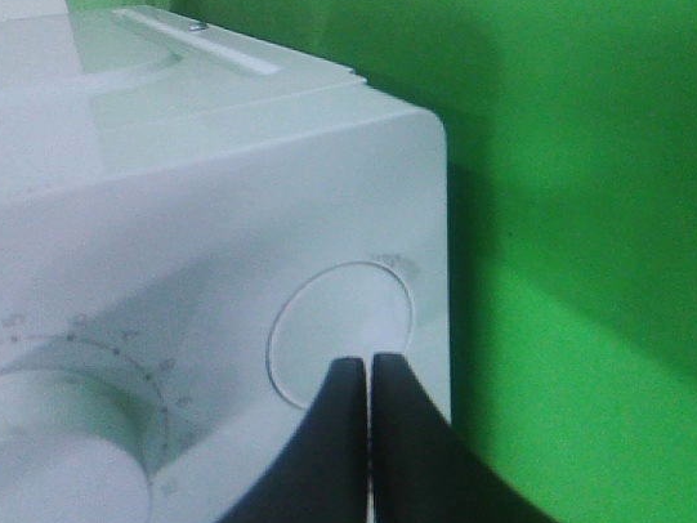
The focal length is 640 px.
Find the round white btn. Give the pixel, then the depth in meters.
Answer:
(316, 323), 0.134 meters

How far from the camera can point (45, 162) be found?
115 millimetres

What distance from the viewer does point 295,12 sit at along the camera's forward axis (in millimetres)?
215

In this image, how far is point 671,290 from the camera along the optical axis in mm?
115

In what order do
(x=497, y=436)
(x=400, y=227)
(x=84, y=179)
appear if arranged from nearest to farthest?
1. (x=84, y=179)
2. (x=400, y=227)
3. (x=497, y=436)

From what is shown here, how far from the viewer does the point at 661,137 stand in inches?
4.25

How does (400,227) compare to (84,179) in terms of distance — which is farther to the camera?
(400,227)

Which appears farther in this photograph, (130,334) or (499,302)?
(499,302)

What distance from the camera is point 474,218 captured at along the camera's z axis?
0.159 meters

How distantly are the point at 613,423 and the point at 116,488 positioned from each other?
99 millimetres

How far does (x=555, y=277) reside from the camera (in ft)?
0.460

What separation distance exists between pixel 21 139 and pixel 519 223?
106mm

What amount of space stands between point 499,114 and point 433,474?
0.292 feet

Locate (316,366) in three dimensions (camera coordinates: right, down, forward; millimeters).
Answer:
(-7, 22, 139)

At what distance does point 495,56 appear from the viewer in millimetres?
137

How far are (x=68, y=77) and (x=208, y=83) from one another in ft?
0.124

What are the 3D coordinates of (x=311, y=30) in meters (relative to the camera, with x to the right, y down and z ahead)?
(-0.012, -0.076, 0.209)

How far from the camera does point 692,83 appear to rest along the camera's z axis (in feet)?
0.329
